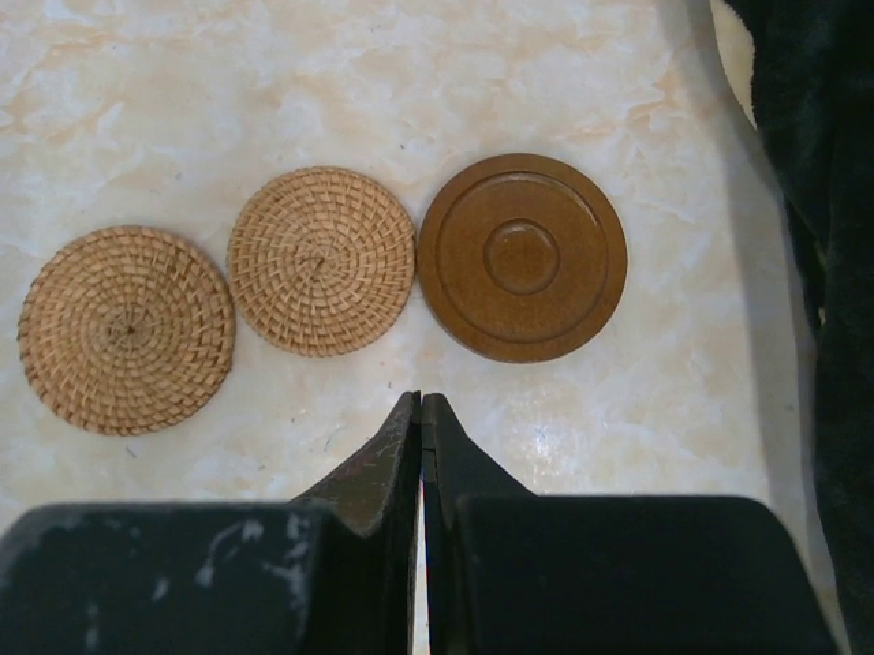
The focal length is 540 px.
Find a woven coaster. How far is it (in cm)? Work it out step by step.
Pixel: (126, 324)
Edge pixels: (19, 330), (234, 330)
Size in the image = 234 - 19 = 215 px
Actual size ~ 10.8 cm
Distance from the camera = focal length * actual size / size in the image = 540 * 10.8 / 215 = 27.1 cm
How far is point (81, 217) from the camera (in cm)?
27.6
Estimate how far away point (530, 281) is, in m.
0.279
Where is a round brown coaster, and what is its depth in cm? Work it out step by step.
Pixel: (523, 258)
Edge pixels: (418, 258), (626, 258)
Size in the image = 626 - 418 = 208 px
Actual size ~ 10.8 cm
Distance from the camera = focal length * actual size / size in the image = 540 * 10.8 / 208 = 28.0 cm
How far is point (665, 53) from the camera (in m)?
0.298
